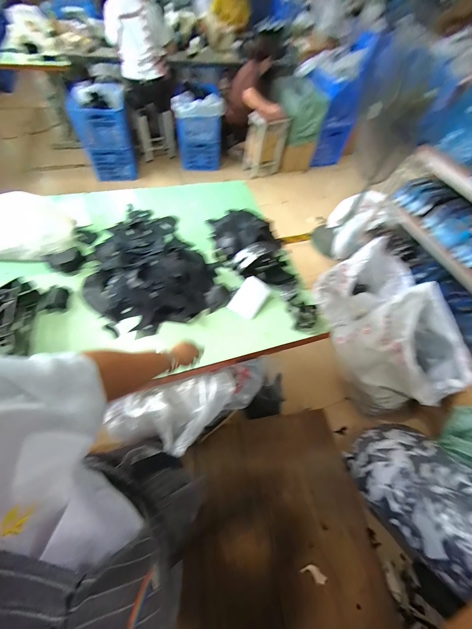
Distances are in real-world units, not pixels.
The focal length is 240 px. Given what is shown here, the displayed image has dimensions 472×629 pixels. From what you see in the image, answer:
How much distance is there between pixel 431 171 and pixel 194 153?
2.08m

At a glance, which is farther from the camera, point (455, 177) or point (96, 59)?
point (96, 59)

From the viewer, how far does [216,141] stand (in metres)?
2.37

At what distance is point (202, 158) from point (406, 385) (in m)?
2.67

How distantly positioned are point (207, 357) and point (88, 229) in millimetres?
783

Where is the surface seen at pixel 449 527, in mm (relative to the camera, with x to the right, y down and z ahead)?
(769, 767, 851)

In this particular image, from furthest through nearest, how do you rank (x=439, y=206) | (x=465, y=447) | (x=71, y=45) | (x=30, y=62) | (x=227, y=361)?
(x=71, y=45), (x=30, y=62), (x=439, y=206), (x=465, y=447), (x=227, y=361)

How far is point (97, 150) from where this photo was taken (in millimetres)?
2056

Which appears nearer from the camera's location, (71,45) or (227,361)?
(227,361)

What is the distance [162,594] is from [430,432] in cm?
160.3

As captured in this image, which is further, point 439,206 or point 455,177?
point 439,206

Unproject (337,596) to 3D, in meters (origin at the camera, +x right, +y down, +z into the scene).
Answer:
(0.415, 1.151, 0.963)

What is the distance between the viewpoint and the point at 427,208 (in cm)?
133.6

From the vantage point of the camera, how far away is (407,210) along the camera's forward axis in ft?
4.60

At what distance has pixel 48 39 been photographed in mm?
1625

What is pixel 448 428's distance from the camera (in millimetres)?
1128

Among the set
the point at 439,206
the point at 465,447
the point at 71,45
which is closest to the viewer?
the point at 465,447

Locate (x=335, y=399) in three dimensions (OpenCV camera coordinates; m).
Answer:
(0.640, 0.548, 1.524)

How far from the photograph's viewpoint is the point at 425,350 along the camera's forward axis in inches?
52.46

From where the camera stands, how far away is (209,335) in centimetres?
88.5

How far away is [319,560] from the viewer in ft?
3.41

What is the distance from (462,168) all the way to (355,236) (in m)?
0.71

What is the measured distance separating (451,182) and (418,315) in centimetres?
67.6
